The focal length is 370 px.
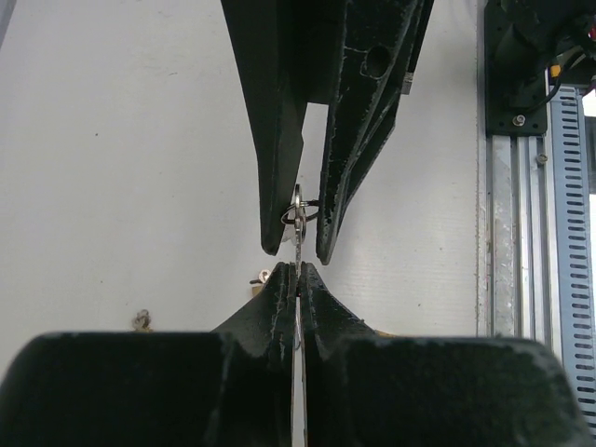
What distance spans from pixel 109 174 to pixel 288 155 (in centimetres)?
42.8

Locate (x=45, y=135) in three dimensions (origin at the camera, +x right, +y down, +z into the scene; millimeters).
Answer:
(-359, -130, 511)

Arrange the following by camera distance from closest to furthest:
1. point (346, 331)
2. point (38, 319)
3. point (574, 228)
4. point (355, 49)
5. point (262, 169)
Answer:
point (346, 331)
point (355, 49)
point (262, 169)
point (574, 228)
point (38, 319)

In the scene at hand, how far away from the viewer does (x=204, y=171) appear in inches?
18.75

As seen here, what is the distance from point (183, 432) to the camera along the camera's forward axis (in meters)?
0.029

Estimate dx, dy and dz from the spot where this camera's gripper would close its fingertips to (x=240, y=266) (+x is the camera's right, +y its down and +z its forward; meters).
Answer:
(-0.070, 0.030, 0.293)

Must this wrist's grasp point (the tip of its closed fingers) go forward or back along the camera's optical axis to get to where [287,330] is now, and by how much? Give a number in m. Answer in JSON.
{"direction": "back", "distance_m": 0.066}

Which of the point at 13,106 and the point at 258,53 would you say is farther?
the point at 13,106

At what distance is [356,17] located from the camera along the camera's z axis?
10.4 centimetres

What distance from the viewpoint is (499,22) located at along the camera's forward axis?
473mm

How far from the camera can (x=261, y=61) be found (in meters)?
0.117

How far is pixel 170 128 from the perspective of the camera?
0.495 m

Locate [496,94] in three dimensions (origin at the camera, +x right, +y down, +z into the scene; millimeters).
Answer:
(250, -167, 456)

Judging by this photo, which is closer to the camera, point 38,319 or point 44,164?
point 38,319

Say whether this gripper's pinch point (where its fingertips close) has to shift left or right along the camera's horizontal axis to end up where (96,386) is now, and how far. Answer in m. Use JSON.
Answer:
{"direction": "left", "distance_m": 0.017}

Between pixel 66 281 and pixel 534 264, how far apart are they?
0.566 m

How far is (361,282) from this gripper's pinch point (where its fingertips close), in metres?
0.290

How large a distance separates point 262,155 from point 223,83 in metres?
0.419

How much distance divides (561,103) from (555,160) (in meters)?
0.079

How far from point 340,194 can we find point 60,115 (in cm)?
54.0

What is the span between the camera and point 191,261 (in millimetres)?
450

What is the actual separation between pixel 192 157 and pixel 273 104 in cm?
38.5

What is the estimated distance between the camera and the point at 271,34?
0.112 meters

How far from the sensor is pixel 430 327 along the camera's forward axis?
1.336 feet

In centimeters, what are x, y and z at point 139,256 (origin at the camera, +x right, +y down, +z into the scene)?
(-20.0, 3.7, 45.8)

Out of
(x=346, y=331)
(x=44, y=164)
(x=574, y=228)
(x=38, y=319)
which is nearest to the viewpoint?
(x=346, y=331)

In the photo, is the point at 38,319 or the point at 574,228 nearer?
the point at 574,228
